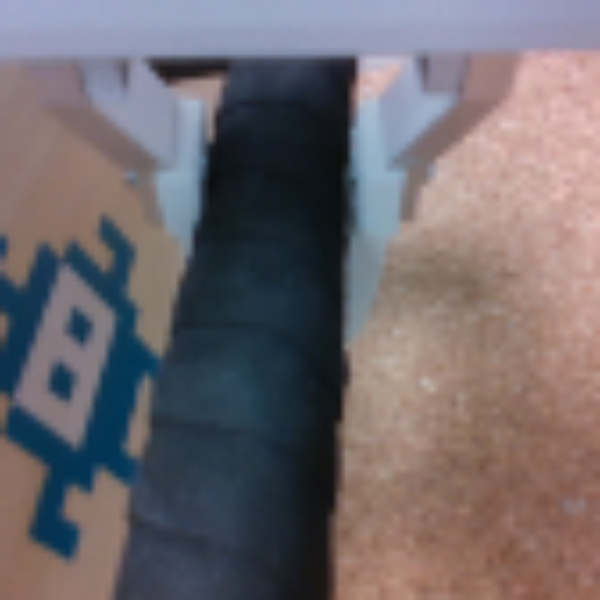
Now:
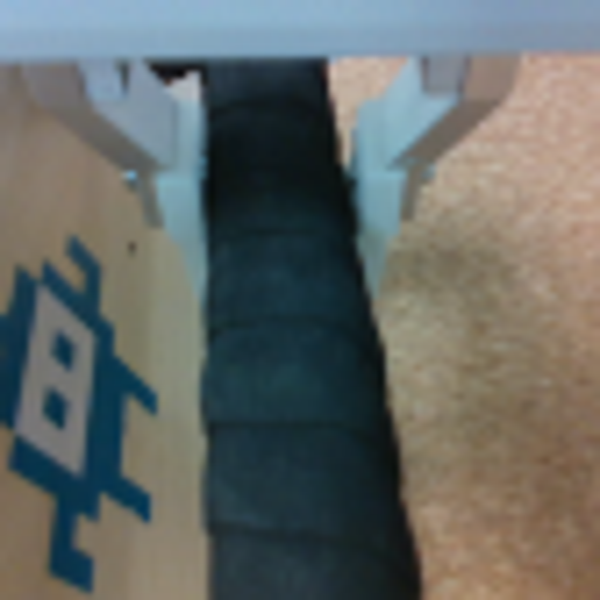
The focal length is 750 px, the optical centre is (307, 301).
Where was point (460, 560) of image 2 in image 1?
out of view
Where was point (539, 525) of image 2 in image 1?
out of view
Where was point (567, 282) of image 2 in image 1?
out of view
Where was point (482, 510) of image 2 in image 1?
out of view
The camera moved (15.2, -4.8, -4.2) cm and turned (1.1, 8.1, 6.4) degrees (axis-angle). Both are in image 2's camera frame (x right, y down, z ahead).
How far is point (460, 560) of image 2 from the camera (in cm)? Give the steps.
Match in image 1: out of view, so can't triangulate
Depth ≈ 24.0 cm
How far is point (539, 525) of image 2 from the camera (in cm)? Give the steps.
Match in image 1: out of view, so can't triangulate
Depth ≈ 23.8 cm
